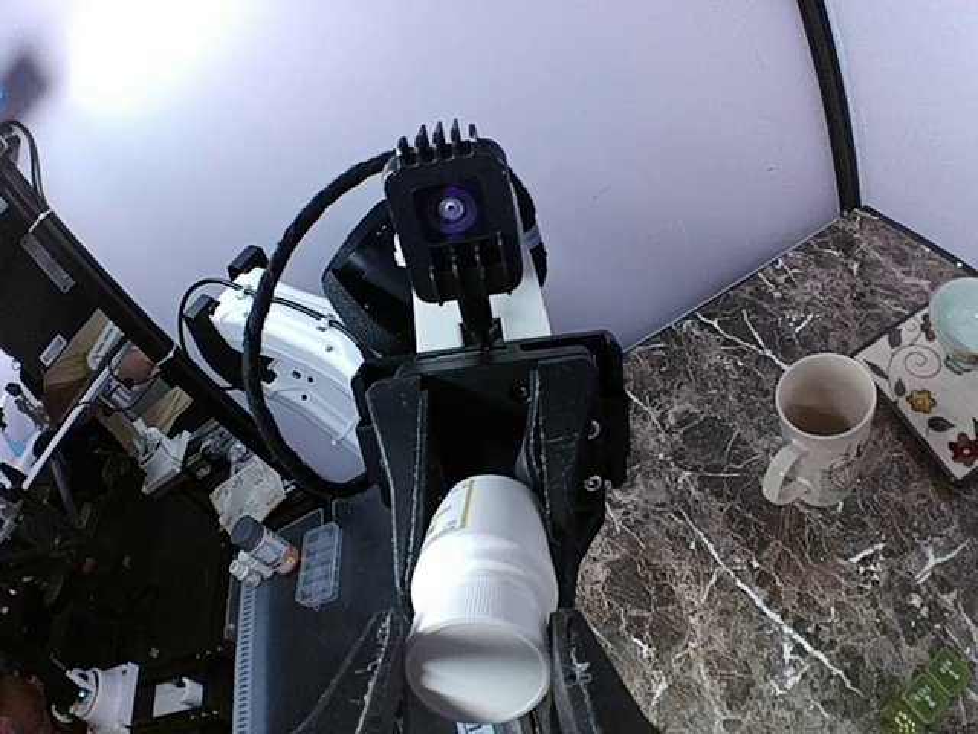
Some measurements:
If I tell a helper to swap the white bottle located at (483, 584) with the mug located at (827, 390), in which direction would they carry the mug across the image, right or left?
Answer:
left
If the photo is flipped horizontally, on which side of the mug would the white cap located at (477, 665) appear: right or left?
Answer:
right
Moving straight at a fixed speed, which of the mug or the white bottle located at (483, 584) would take the camera fewer seconds to touch?
Answer:
the white bottle
